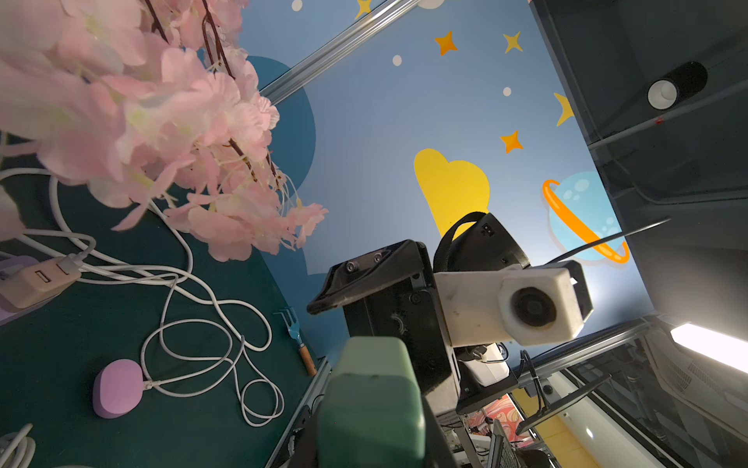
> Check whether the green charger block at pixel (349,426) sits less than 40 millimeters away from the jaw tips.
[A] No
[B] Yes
[B]
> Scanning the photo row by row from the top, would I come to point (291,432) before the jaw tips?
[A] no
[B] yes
[A]
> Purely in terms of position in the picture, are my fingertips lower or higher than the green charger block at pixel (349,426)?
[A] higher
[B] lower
[A]
